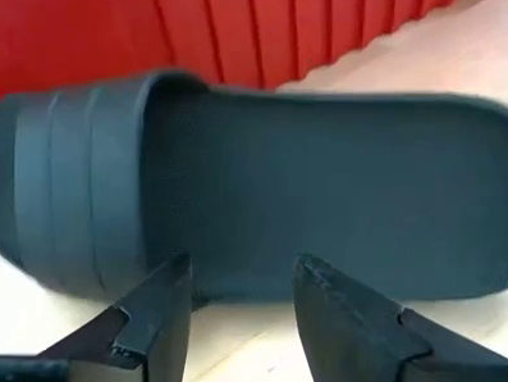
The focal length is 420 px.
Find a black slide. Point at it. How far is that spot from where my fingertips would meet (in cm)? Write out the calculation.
Where the fingertips would meet: at (231, 268), depth ≈ 11.0 cm
Black slide: at (122, 172), depth ≈ 13.6 cm
Forward = object depth − fingertip depth = 13.6 − 11.0 = 2.6 cm
Right of the fingertips ≈ -3.3 cm
Down from the fingertips ≈ -2.7 cm
Total distance = √(forward² + right² + down²) = √(2.6² + (-3.3)² + (-2.7)²) = 5.0 cm
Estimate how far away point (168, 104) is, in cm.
16.4
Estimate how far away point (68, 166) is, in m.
0.145
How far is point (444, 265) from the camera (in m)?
0.149
